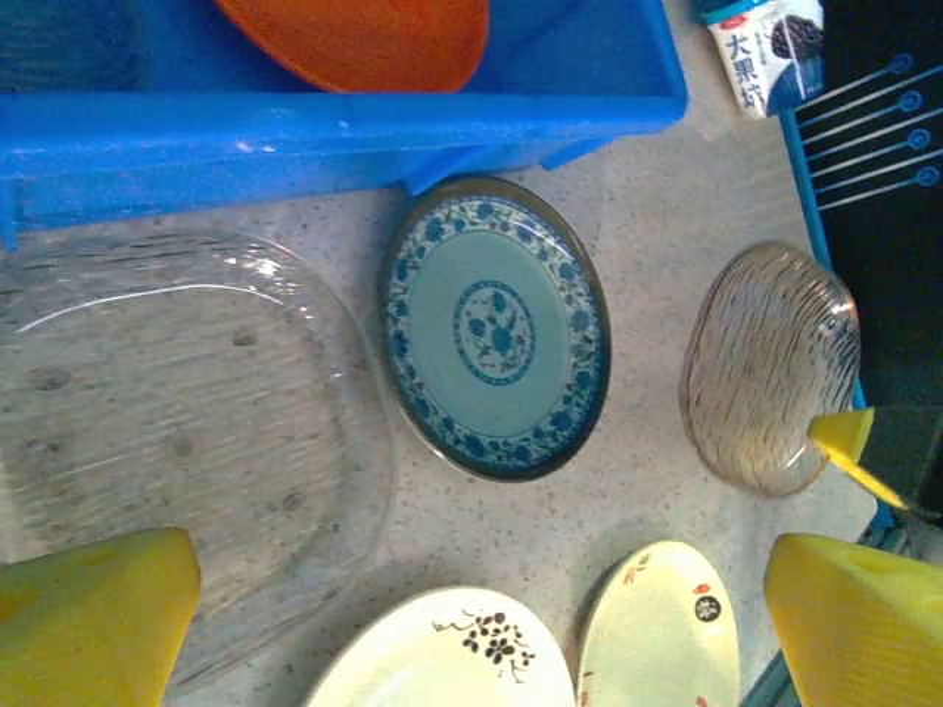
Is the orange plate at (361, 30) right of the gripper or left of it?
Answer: left
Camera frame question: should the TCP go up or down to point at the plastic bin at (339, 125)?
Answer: up
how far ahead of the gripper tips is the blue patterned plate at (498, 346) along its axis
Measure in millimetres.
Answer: 196
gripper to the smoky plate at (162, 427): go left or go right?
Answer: left
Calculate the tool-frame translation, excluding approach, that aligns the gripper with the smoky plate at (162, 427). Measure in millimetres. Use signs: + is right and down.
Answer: -111, 41
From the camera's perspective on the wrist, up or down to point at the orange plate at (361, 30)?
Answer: up
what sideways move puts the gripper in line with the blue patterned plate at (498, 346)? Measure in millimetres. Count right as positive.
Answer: 9
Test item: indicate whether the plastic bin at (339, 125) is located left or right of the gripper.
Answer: left
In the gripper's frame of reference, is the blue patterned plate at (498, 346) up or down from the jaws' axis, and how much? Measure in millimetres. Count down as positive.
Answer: 58
